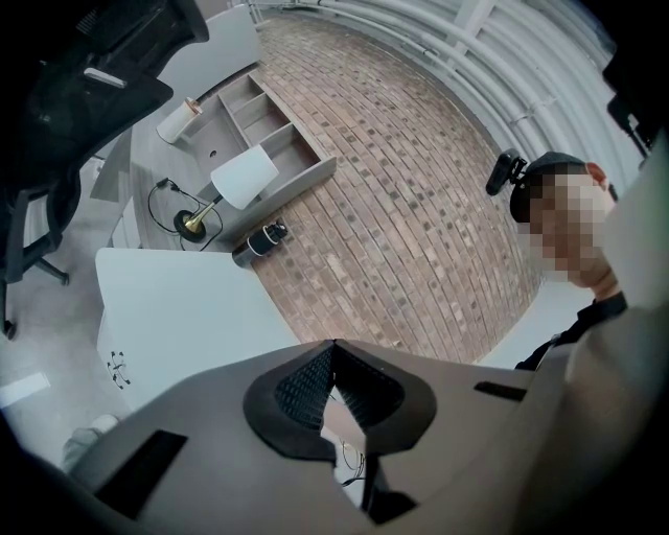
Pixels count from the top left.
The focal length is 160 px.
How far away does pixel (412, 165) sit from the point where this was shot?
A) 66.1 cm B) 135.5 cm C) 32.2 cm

A

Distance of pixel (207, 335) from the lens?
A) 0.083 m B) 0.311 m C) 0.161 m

B

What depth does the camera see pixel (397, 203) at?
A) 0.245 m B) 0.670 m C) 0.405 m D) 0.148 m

B

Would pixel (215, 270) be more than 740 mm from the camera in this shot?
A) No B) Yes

A

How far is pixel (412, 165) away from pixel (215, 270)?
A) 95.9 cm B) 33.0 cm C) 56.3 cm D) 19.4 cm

A

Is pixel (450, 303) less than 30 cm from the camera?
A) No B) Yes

A

